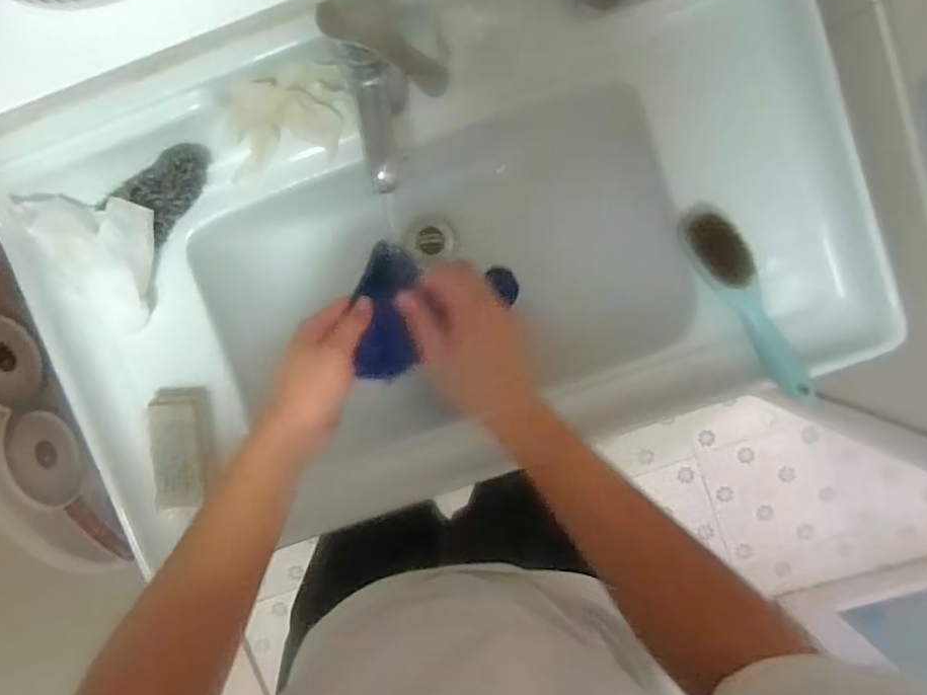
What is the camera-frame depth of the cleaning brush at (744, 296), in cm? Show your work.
Edges: (690, 209), (812, 396)
True size parallel to the image plane ~ 22.0 cm
Size in pixels = sqrt((812 - 690)**2 + (396 - 209)**2) = 223 px
Focal length ~ 630 px
Distance from the camera = focal length * true size / size in pixels = 630 * 22.0 / 223 = 62.2 cm
